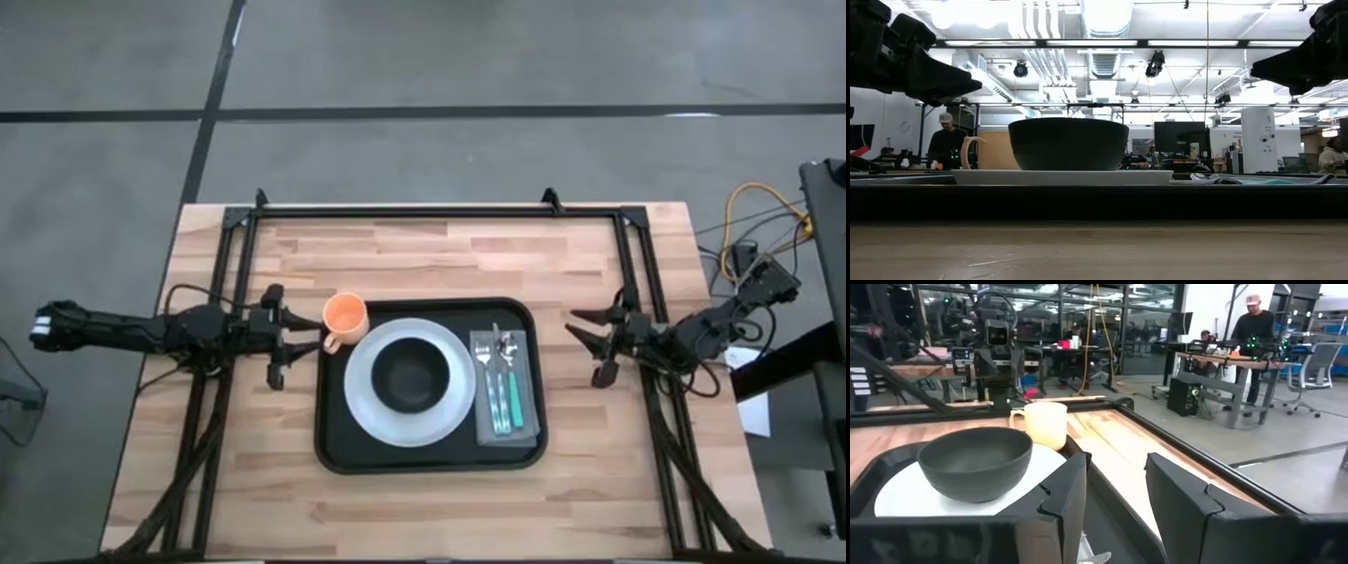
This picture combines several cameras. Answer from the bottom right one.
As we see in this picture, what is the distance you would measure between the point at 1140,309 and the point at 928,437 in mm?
5051

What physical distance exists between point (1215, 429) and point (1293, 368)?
1.606 meters

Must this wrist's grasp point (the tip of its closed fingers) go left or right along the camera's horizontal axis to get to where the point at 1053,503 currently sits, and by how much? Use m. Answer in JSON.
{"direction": "left", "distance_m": 0.021}

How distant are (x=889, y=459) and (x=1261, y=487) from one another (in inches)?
25.42

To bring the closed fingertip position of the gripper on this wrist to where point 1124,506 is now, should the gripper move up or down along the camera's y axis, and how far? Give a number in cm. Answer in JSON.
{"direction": "down", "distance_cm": 9.4}

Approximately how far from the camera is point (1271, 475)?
2192 millimetres

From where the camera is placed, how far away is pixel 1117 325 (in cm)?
477.3

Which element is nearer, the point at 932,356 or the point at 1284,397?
the point at 932,356

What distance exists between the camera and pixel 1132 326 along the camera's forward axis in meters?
4.991

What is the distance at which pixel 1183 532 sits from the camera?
0.241 ft

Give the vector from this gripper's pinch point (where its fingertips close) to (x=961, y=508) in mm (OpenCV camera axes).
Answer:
(-191, 95, 224)

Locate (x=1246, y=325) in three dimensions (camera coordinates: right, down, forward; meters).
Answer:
(1.945, -1.277, 3.284)

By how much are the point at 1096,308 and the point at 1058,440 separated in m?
4.553

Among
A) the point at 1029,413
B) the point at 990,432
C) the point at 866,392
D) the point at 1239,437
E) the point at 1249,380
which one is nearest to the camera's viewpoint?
the point at 990,432

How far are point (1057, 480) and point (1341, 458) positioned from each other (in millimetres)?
3512

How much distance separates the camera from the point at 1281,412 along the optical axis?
13.164 ft

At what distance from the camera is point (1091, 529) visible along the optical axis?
0.326 meters

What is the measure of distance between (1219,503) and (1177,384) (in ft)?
13.000

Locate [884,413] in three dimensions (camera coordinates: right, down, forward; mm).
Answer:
(-565, -26, 662)

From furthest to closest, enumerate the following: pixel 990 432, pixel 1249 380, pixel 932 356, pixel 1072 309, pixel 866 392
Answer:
pixel 1072 309 → pixel 1249 380 → pixel 932 356 → pixel 866 392 → pixel 990 432

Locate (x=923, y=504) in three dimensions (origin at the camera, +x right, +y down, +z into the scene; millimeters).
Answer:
(-237, 111, 342)

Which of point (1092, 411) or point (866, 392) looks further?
point (866, 392)

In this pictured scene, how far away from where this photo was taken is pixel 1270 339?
10.473 feet

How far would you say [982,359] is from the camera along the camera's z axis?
0.509m

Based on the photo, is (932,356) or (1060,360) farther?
(1060,360)

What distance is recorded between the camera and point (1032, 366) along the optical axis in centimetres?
59.4

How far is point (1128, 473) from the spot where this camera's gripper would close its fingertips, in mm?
369
